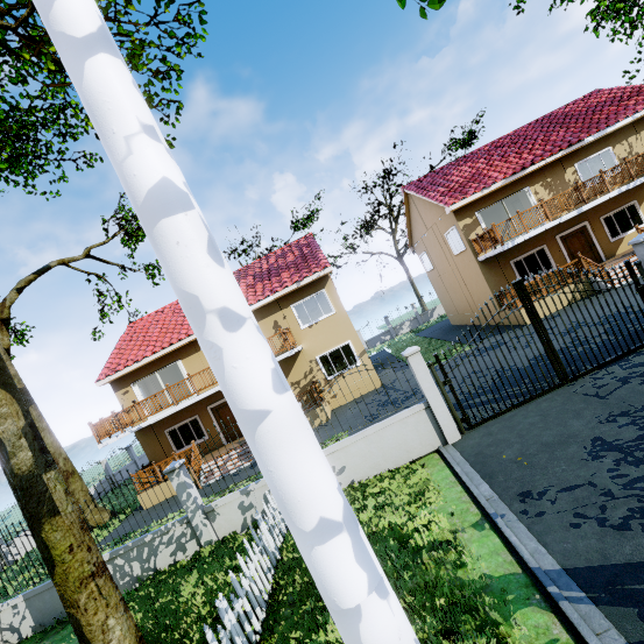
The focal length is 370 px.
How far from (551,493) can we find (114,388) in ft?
67.7

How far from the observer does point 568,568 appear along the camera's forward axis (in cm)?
431

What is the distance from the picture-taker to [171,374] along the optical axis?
84.0 ft

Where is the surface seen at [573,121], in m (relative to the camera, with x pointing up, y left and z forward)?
(10.97, -13.83, 20.41)

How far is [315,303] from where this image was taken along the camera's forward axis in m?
19.6

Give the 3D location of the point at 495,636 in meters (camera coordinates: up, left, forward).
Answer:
(-3.42, -1.89, 3.89)

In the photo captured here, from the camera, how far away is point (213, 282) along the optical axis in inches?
54.9

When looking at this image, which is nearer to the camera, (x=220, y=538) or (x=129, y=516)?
(x=220, y=538)

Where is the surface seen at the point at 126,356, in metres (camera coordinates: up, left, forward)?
(-1.93, 10.59, 20.48)

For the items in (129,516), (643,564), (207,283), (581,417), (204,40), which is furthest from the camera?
(129,516)

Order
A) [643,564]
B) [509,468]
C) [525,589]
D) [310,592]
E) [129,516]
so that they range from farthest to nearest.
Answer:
1. [129,516]
2. [509,468]
3. [310,592]
4. [525,589]
5. [643,564]

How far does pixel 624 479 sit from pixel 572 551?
60.8 inches

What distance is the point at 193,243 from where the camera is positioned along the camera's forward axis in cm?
140

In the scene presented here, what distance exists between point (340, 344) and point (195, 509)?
453 inches

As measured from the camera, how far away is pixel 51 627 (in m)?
9.59

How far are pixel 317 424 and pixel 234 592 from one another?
35.7ft

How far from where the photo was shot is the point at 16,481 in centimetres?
611

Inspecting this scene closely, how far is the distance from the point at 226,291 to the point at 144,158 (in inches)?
22.3

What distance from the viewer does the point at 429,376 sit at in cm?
905

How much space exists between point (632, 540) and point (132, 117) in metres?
6.19

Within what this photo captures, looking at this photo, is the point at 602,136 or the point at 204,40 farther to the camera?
the point at 602,136

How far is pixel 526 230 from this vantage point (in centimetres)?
1610

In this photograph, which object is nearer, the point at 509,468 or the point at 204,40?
the point at 509,468
